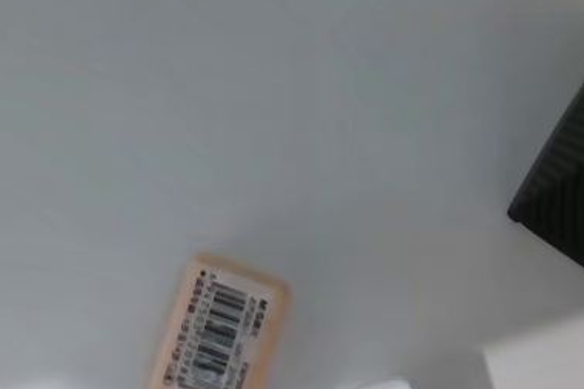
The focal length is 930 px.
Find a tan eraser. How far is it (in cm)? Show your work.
Position in the image: (229, 311)
Edges: (168, 328), (270, 358)
Size in pixels = sqrt((270 - 168)^2 + (358 - 328)^2) = 106 px
Actual size: about 2.2 cm
Distance from the camera = focal length * actual size / size in pixels = 930 * 2.2 / 106 = 19.3 cm
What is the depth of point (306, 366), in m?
0.202
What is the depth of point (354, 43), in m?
0.234
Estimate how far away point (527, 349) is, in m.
0.210
